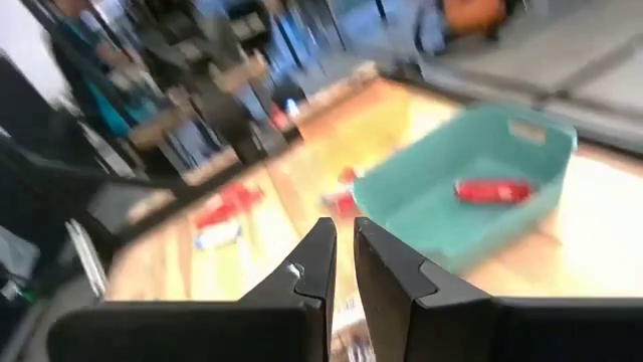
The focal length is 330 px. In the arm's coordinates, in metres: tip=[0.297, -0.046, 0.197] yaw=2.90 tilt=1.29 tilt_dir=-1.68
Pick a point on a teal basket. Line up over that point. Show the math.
Teal basket: at (503, 141)
Going straight down, the gripper lands: below the image
Gap right in the image ~ 0.125 m
Gap up in the image ~ 0.222 m
Image right, in the arm's axes = (cos(yaw), sin(yaw)) = (cos(2.90), sin(2.90)) = (-0.971, 0.239)
Image up, in the arm's axes = (-sin(yaw), cos(yaw)) = (-0.239, -0.971)
Move = gap right * image right + gap up * image up = 0.125 * (-0.971, 0.239) + 0.222 * (-0.239, -0.971) = (-0.174, -0.186) m
Goal = tip + move = (0.297, -0.046) + (-0.174, -0.186) = (0.123, -0.232) m
Length of the move = sqrt((-0.174)**2 + (-0.186)**2) = 0.255 m
Lined up already (within 0.02 m)? 0.255 >= 0.02, so no
